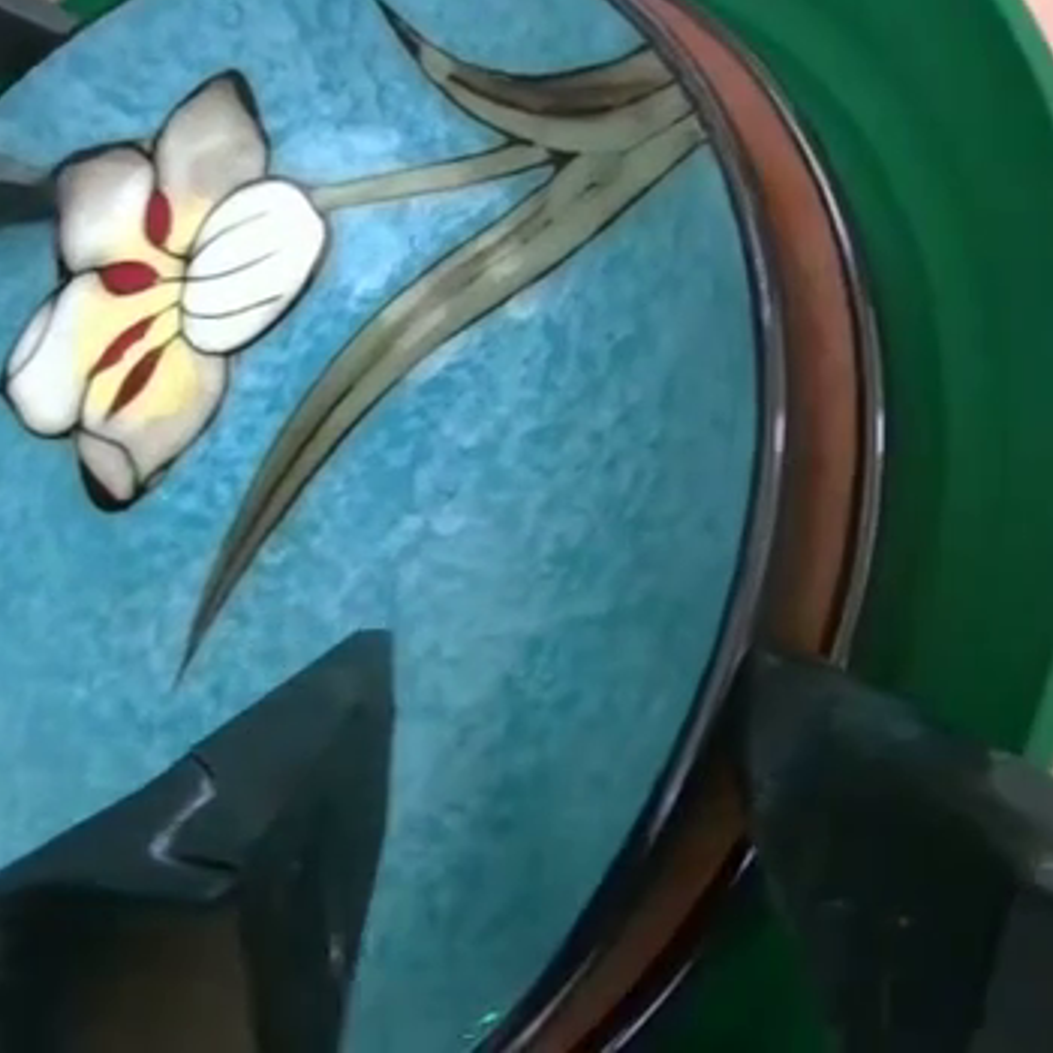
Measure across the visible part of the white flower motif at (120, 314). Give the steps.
Physical size ≈ 7.1 cm
Endpoints: (35, 433), (257, 125)
Size in the image = √((257 − 35)² + (433 − 125)²) = 380 px
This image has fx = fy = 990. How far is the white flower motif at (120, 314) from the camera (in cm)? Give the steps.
Depth = focal length × physical size ÷ size in the image = 990 × 7.1 ÷ 380 = 18.5 cm
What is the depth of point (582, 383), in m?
0.135
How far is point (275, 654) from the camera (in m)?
0.146
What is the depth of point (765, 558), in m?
0.114
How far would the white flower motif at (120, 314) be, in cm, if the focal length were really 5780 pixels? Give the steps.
Depth = focal length × physical size ÷ size in the image = 5780 × 7.1 ÷ 380 = 108.0 cm
